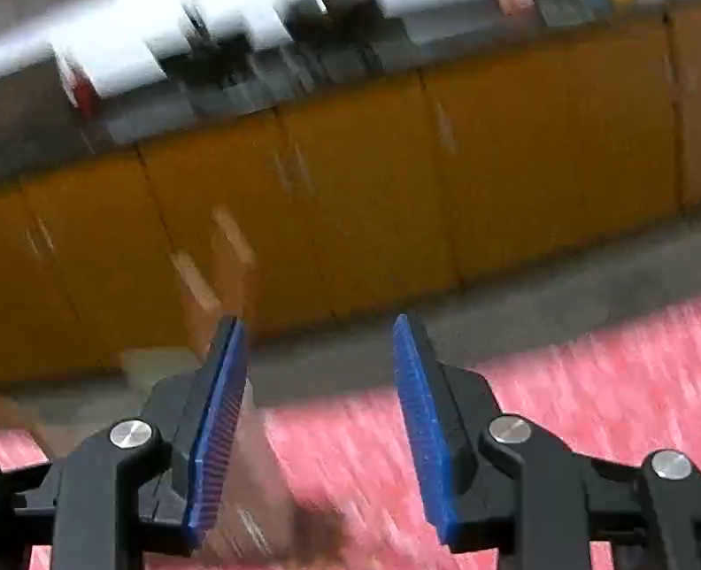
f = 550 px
- I'd like to know which is nearer the camera: the spot at pixel (184,493) or the spot at pixel (189,16). Reply in plain English.
- From the camera's viewpoint, the closer of the spot at pixel (184,493) and the spot at pixel (189,16) is the spot at pixel (184,493).
- distance from camera to the spot at pixel (115,262)? A rough figure will do. Reply in plain English.
- The estimated depth of the spot at pixel (115,262) from the camera is 1.5 m.
- Depth reading at the spot at pixel (688,273)? A rough figure will do. Reply in plain English.
- The spot at pixel (688,273) has a depth from the camera of 1.4 m.
- How far is the spot at pixel (317,311) from where the picture was taken? A rough figure will do. Reply in plain English.
- Looking through the camera, the spot at pixel (317,311) is about 1.6 m away.
- What's the distance to the spot at pixel (510,50) from the camera position? A rough figure will do. Reply in plain English.
- The photo places the spot at pixel (510,50) at a depth of 1.3 m.
- Depth estimate for the spot at pixel (570,423), please. A rough figure will do. Reply in plain English.
- The camera is separated from the spot at pixel (570,423) by 0.4 m.
- Give the 3D distance separating the spot at pixel (189,16) and the spot at pixel (688,273). A rough figure will do. Reply in plain English.
- A string stretched from the spot at pixel (189,16) to the spot at pixel (688,273) would measure 1.7 m.
- What is the true 3D distance from the spot at pixel (115,262) to the spot at pixel (317,311)? A rough figure will do. Reply in plain English.
- The spot at pixel (115,262) and the spot at pixel (317,311) sit about 0.6 m from each other.
